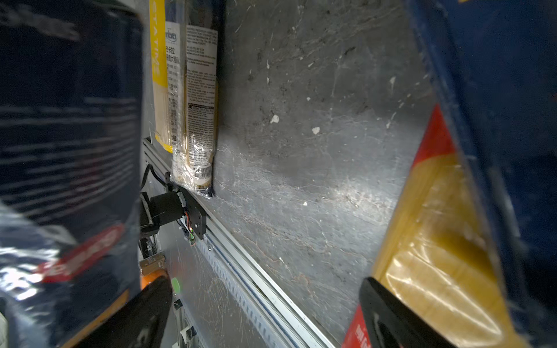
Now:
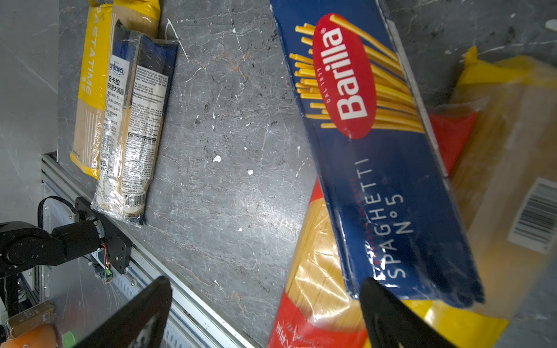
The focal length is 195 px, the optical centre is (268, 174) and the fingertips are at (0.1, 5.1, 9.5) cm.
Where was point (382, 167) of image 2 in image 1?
out of view
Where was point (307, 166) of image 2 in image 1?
[407, 108]
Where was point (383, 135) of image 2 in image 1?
out of view
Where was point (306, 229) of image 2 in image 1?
[406, 206]
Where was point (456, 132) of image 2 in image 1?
out of view
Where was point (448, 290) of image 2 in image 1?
out of view
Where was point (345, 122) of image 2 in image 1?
out of view
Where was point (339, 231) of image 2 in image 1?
[503, 214]
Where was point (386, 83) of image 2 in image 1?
out of view
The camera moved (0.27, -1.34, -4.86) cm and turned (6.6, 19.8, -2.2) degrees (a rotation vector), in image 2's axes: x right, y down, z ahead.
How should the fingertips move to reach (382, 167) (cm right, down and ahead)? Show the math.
Match in image 1: out of view, so can't triangulate
Depth by eye: about 11.9 cm
Right of the camera = (x - centre x) * depth / focal length = (382 - 268) * 11.9 / 195 = 7.0 cm
Down from the camera = (y - centre y) * depth / focal length = (167 - 174) * 11.9 / 195 = -0.4 cm
From the fingertips = (right, down, depth) - fingertips = (7.0, -0.4, 11.9) - (0.1, 5.1, 9.5) = (6.9, -5.5, 2.4) cm
Between the fingers? no
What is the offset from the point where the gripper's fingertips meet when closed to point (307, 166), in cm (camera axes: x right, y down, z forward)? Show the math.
Match in image 1: (407, 108)
Lens distortion: small, but non-square pixels can throw off triangulation
Depth by eye: about 20.1 cm
Right of the camera = (x - centre x) * depth / focal length = (307 - 268) * 20.1 / 195 = 4.0 cm
Down from the camera = (y - centre y) * depth / focal length = (166 - 174) * 20.1 / 195 = -0.8 cm
From the fingertips = (right, down, depth) - fingertips = (4.0, -0.8, 20.1) - (0.1, 5.1, 9.5) = (3.9, -5.9, 10.6) cm
Between the fingers? no
